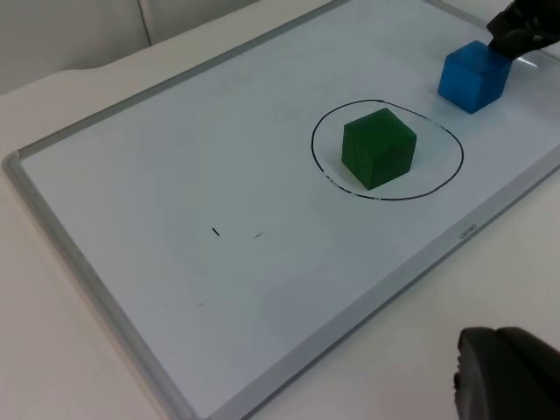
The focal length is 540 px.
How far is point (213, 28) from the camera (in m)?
0.750
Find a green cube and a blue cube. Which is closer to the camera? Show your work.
Green cube: pixel (378, 147), depth ~ 49.4 cm
Blue cube: pixel (472, 78), depth ~ 58.1 cm
Depths: 49.4 < 58.1
Closer to the camera: green cube
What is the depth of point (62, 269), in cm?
48.3
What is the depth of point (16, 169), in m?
0.573
